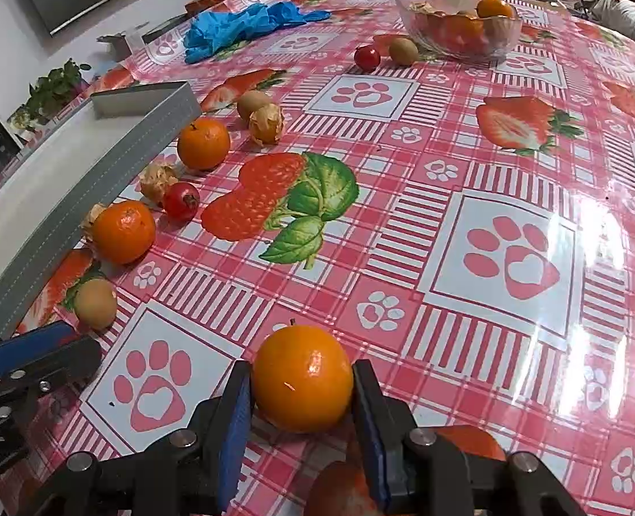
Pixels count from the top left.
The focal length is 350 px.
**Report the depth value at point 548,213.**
about 15.4 cm

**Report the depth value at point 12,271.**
about 17.4 cm

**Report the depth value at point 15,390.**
about 8.9 cm

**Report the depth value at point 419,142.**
about 20.5 cm

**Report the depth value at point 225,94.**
about 30.9 cm

